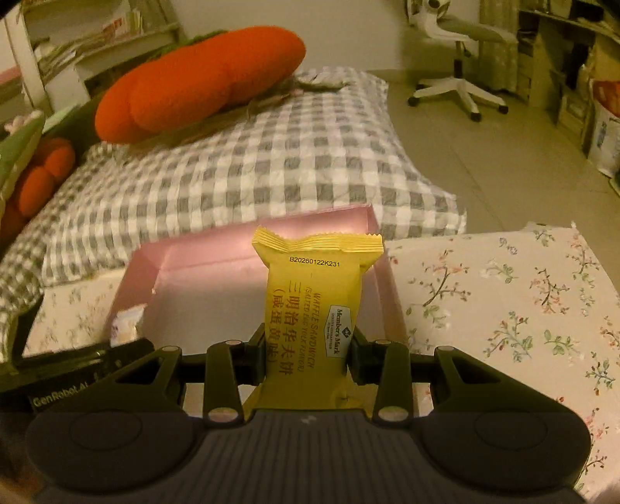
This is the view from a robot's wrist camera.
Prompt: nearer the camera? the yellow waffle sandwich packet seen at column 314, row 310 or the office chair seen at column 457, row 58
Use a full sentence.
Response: In the depth comparison of the yellow waffle sandwich packet seen at column 314, row 310 and the office chair seen at column 457, row 58, the closer one is the yellow waffle sandwich packet.

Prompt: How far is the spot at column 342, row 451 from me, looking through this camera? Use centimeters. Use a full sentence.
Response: The z-distance from the camera to the spot at column 342, row 451 is 4.6 cm.

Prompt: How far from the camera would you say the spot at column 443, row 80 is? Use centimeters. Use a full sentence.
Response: Along the camera's viewing axis, the spot at column 443, row 80 is 123.4 cm out.

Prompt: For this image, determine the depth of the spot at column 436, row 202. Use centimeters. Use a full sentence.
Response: Looking through the camera, the spot at column 436, row 202 is about 27.2 cm away.

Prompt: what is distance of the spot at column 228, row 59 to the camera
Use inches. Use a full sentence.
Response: The depth of the spot at column 228, row 59 is 11.4 in.

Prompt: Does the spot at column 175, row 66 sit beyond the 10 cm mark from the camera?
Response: yes

